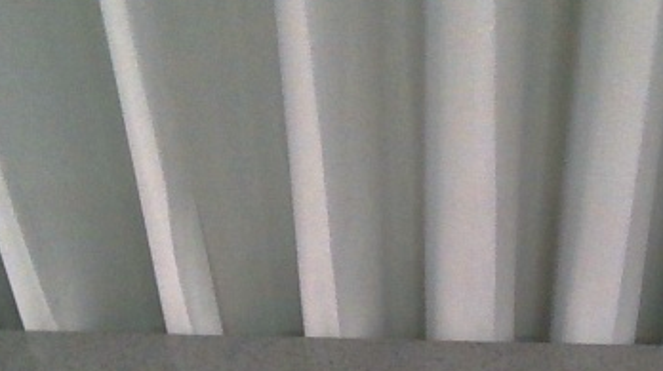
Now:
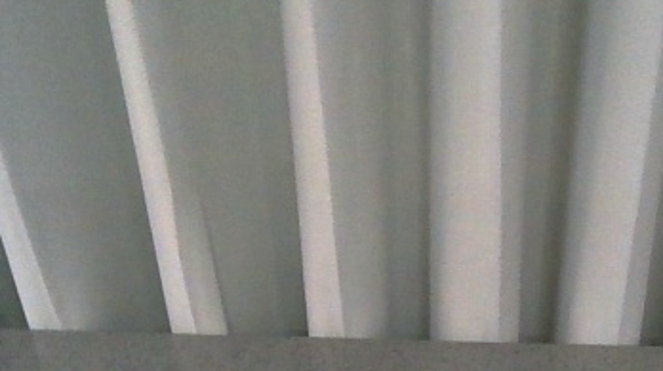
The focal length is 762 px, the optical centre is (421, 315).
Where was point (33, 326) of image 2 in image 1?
[28, 327]
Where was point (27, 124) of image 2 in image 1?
[22, 126]
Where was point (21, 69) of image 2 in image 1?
[16, 71]
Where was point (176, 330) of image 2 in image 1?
[171, 330]
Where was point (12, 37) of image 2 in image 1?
[6, 38]
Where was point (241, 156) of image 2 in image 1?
[236, 157]
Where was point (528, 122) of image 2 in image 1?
[522, 122]
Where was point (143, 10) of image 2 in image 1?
[137, 11]
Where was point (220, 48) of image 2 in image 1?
[214, 49]
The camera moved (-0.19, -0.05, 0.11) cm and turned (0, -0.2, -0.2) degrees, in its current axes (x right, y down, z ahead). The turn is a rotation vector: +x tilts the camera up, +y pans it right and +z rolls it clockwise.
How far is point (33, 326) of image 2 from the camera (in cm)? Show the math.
In image 1: (28, 327)
Lens distortion: small
Without the rotation = (28, 327) rotated by (0, 0.2, 0.2) degrees = (31, 326)
Shift in x = 31 - 33 = -2 px, too small to triangulate
Depth by eye ≈ 68.9 cm
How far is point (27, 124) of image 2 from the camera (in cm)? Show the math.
In image 1: (22, 126)
Lens distortion: small
Without the rotation = (22, 126) rotated by (0, 0.2, 0.2) degrees = (26, 125)
Shift in x = 26 - 27 = -1 px, too small to triangulate
Depth by eye ≈ 58.7 cm
